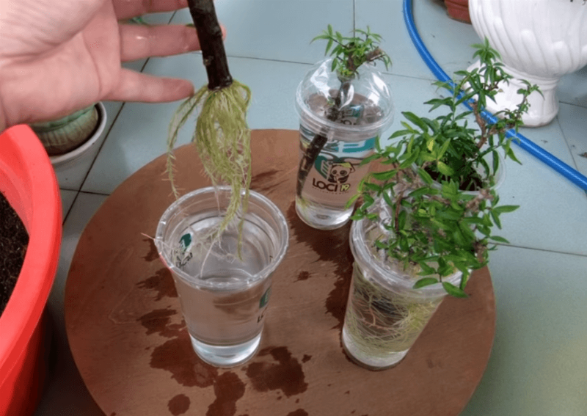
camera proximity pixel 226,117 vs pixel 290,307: pixel 226,117
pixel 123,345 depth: 495 millimetres
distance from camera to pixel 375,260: 433 millimetres
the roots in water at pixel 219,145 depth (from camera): 453 millimetres
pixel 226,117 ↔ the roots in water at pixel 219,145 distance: 28 millimetres
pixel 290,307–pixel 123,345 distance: 126 millimetres
